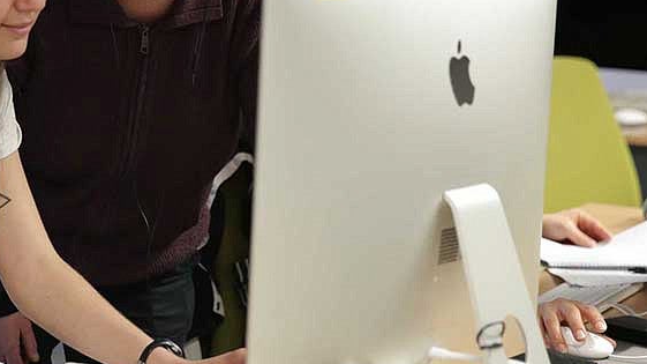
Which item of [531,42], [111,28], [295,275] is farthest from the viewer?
[111,28]

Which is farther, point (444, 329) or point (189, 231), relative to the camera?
point (189, 231)

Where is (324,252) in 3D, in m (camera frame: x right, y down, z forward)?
(0.00, 0.06, 1.17)

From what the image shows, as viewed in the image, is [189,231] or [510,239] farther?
[189,231]

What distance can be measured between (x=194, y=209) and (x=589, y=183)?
47.9 inches

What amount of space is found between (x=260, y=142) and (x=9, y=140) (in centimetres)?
63

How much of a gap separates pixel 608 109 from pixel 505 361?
6.49ft

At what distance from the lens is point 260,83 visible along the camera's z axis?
1086mm

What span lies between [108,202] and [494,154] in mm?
920

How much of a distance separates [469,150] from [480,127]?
27 mm

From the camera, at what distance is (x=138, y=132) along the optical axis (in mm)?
2094

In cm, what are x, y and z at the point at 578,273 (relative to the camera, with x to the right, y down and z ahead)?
(39, 14, 214)

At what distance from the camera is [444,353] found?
1326 mm

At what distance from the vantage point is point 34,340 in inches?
82.9

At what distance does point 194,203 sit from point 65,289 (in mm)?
571

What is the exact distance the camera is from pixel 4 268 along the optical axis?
1652 mm

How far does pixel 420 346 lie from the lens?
1313 millimetres

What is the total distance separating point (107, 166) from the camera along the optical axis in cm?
211

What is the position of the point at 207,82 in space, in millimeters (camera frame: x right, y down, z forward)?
(-176, -150, 2106)

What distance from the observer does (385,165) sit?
122 centimetres

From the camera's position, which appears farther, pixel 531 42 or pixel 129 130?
pixel 129 130

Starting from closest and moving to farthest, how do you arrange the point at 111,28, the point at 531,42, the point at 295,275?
the point at 295,275 → the point at 531,42 → the point at 111,28

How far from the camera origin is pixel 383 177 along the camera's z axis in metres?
1.22
